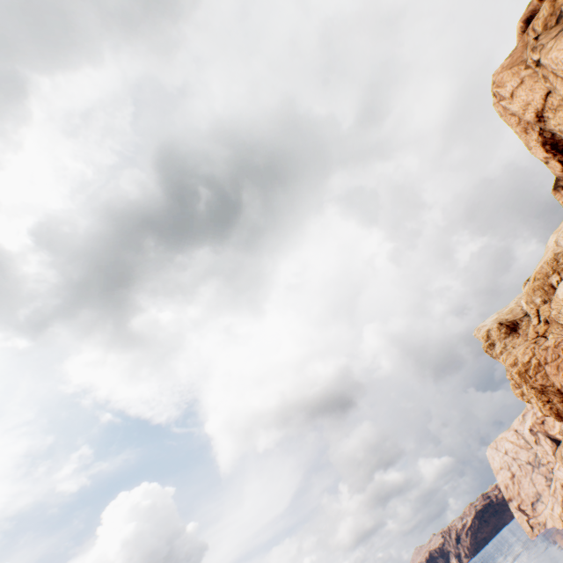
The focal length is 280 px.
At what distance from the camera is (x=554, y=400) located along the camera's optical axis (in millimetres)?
48094

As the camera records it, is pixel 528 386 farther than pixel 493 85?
Yes

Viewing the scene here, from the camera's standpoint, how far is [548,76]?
11117 mm

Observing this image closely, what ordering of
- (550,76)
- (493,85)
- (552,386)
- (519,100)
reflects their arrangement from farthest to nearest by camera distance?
(552,386)
(493,85)
(519,100)
(550,76)

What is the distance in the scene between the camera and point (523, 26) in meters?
17.0

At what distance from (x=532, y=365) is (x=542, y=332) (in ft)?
23.6

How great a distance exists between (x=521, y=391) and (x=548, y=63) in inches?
2563

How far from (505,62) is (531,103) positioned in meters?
3.99

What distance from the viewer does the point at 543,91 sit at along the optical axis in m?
12.6

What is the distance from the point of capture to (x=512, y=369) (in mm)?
55875

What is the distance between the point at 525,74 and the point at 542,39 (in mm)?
1214

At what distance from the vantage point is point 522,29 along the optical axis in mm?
17172

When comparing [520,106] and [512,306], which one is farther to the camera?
[512,306]

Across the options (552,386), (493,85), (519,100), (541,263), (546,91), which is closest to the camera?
(546,91)

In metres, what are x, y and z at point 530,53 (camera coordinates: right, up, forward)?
(10.64, 9.74, 12.01)

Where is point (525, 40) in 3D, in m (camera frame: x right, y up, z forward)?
(12.62, 12.49, 14.55)

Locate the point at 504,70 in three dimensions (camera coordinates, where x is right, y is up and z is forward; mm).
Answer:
(11190, 10572, 14125)

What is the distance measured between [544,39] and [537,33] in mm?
2769

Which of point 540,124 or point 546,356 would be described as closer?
point 540,124

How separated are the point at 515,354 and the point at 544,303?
36.0 ft

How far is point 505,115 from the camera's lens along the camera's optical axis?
15391 mm

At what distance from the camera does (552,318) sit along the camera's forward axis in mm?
49594

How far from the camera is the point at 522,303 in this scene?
190 feet
